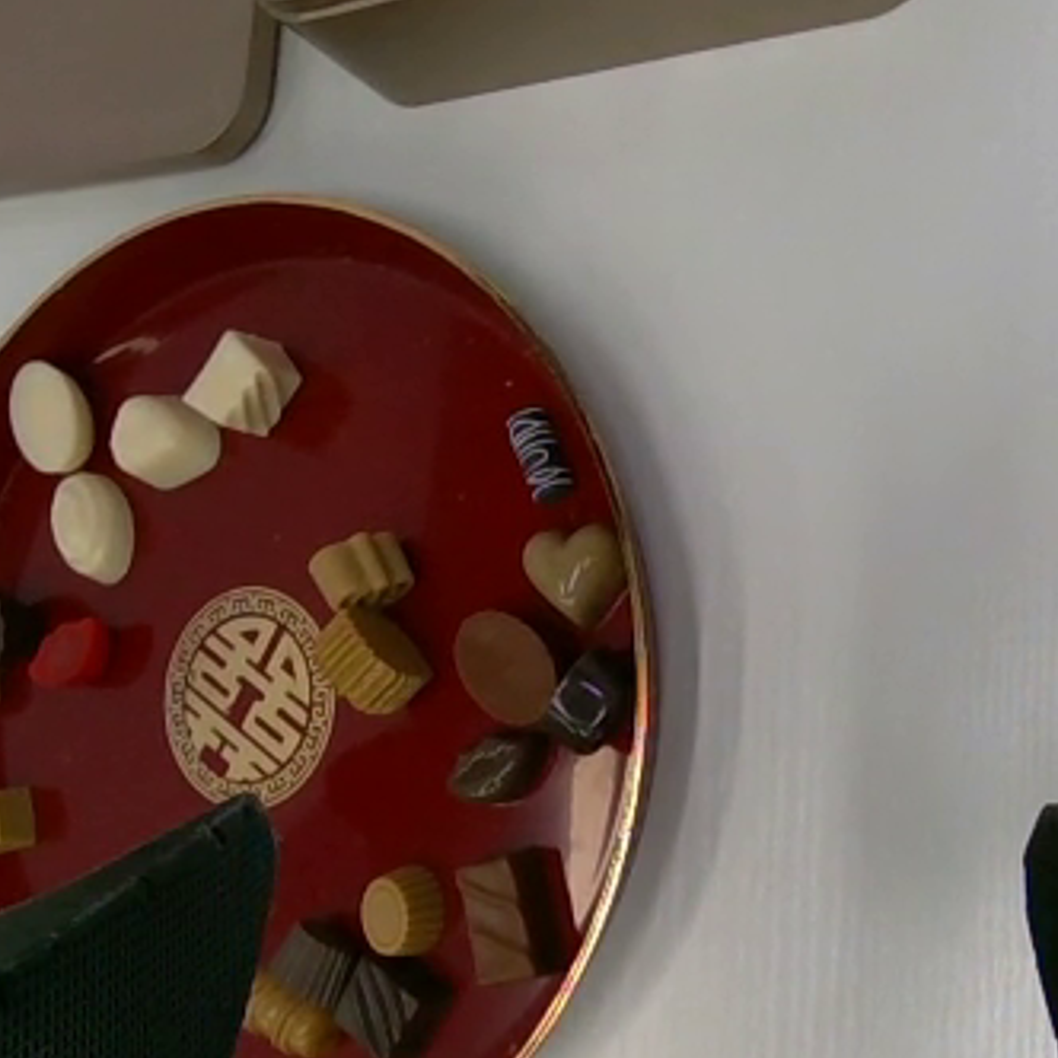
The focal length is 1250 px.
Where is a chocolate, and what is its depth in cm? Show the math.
Pixel: (368, 661)
Edges: (328, 621), (407, 700)
Span in the image = sqrt((407 - 328)^2 + (700 - 621)^2) = 112 px
Real span ≈ 3.1 cm
Distance from the camera = focal length * real span / span in the image = 1250 * 3.1 / 112 = 34.6 cm
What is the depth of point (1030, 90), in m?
0.303
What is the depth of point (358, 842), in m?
0.370
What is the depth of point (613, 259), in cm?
35.0
